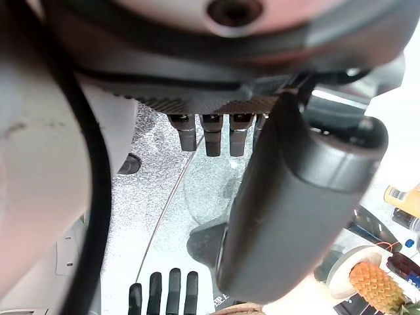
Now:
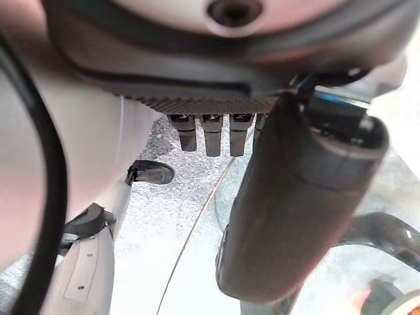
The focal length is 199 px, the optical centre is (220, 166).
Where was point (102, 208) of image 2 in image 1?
hidden
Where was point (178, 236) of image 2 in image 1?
[148, 226]
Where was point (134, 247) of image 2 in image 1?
hidden
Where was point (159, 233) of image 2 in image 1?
[128, 224]
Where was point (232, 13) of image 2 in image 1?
on the gripper
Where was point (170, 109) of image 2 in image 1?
on the gripper
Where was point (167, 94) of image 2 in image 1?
on the gripper
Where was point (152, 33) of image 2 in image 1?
on the gripper
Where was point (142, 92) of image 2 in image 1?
on the gripper
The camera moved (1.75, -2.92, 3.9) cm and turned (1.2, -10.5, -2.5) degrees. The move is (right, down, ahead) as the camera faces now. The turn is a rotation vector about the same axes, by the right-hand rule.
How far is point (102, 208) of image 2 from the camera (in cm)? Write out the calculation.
Match in image 1: hidden, so can't triangulate
Estimated depth ~ 35.6 cm
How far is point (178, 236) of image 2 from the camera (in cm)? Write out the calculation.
Match in image 1: (148, 226)
Lens distortion: small
Without the rotation = (148, 226) rotated by (-1.2, 10.5, 2.5) degrees = (184, 225)
Shift in y = 225 - 236 = -11 px
Pixels from centre = 225 - 166 = 59 px
Depth = (focal length * move down - pixels from centre * move ahead) / shift = (199 * (-2.92) - 59 * 3.9) / (-11) = (-581.08 - 230.1) / (-11) = -811.18 / (-11) = 73.7 cm
